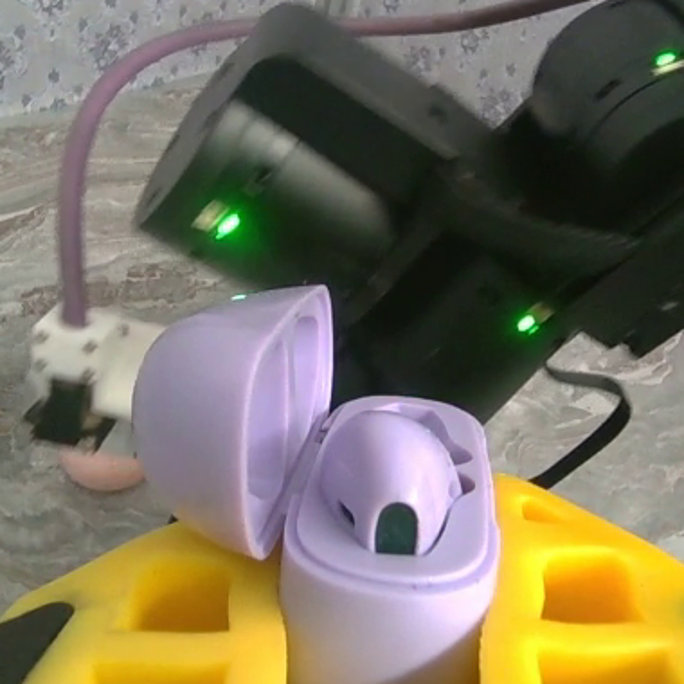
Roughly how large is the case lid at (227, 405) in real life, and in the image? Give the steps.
Physical span ≈ 2.6 cm
Edge pixels: (183, 521), (271, 293)
Span in pixels = sqrt((271 - 183)^2 + (521 - 293)^2) = 244 px
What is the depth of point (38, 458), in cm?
36.9
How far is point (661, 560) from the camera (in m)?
0.068
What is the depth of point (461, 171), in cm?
16.7
